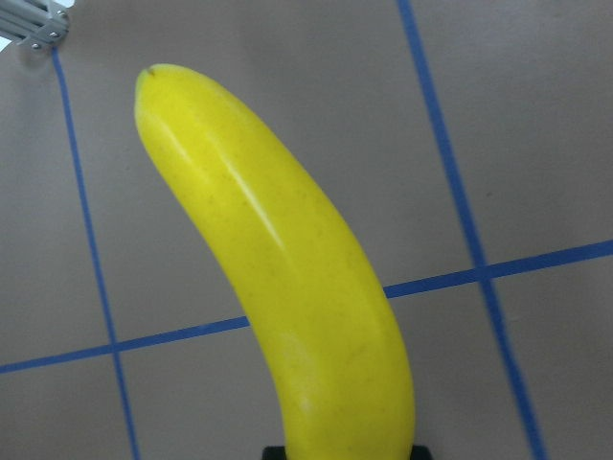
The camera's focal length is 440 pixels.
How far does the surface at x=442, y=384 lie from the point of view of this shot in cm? Approx. 35.2cm.
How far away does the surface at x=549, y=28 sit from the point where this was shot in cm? Approx. 31.9cm.
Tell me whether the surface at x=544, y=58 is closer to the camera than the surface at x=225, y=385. Yep.
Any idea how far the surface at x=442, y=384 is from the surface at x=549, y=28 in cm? Approx. 28.0cm.
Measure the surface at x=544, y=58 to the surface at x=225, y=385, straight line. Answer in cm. Approx. 39.4cm.
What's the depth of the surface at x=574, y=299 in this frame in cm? Approx. 31.4cm.
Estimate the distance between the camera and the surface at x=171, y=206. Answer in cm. Approx. 46.1cm.
